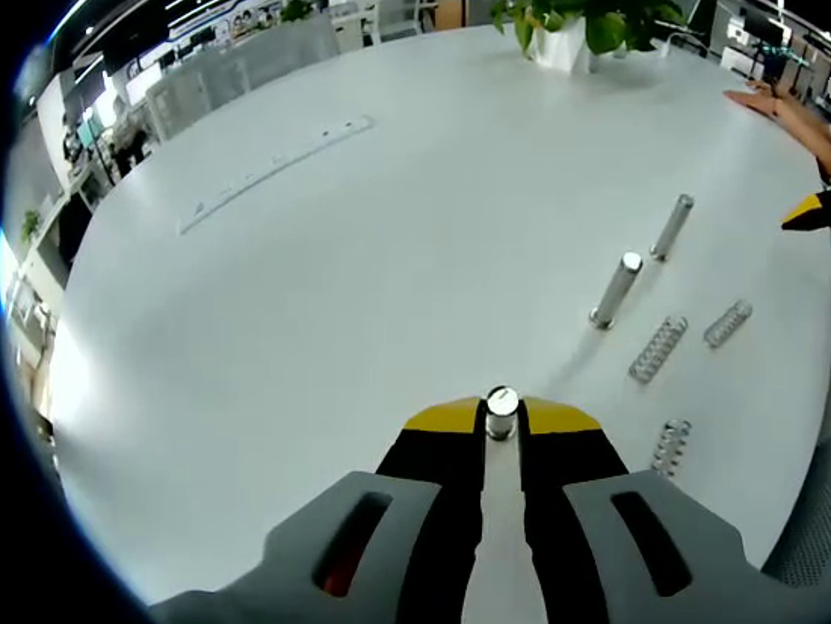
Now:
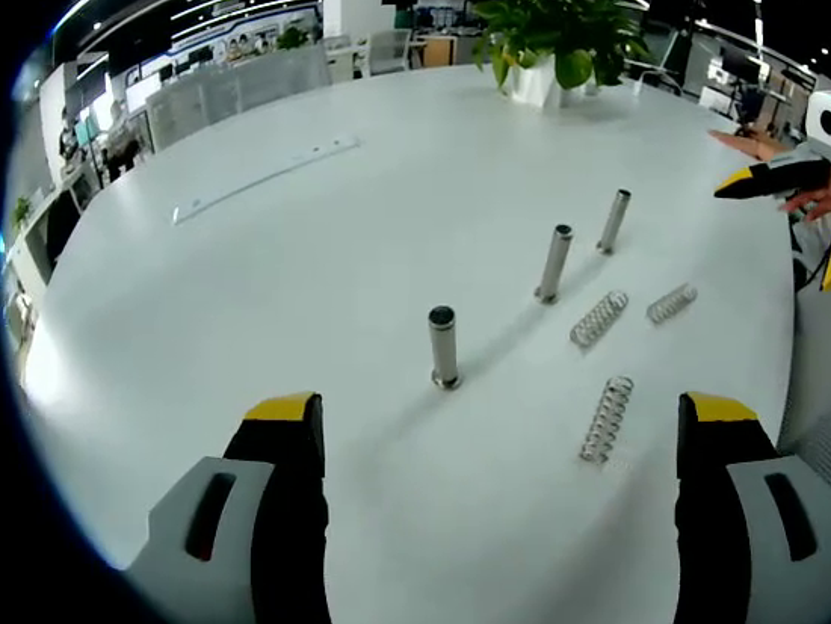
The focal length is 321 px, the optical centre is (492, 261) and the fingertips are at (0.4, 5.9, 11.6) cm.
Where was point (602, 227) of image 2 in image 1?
[657, 235]
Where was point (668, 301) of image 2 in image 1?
[725, 322]
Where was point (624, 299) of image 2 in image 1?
[684, 324]
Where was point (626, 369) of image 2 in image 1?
[684, 409]
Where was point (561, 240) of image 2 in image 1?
[626, 273]
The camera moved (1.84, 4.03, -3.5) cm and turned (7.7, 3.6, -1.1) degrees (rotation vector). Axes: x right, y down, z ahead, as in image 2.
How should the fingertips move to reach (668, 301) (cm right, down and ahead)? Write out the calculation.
Same point in image 1: (725, 322)
Lens distortion: too large to triangulate
Depth ≈ 21.6 cm
Right of the camera ≈ 13.4 cm
Down from the camera ≈ 3.1 cm
From the fingertips = (right, down, depth) − fingertips = (13.4, 3.1, 21.6) − (0.4, 5.9, 11.6) = (13.0, -2.8, 10.0) cm
Between the fingers? no
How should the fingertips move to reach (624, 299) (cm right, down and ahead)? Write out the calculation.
Same point in image 1: (684, 324)
Lens distortion: too large to triangulate
Depth ≈ 21.7 cm
Right of the camera ≈ 9.6 cm
Down from the camera ≈ 2.8 cm
From the fingertips = (right, down, depth) − fingertips = (9.6, 2.8, 21.7) − (0.4, 5.9, 11.6) = (9.2, -3.1, 10.1) cm
Between the fingers? no
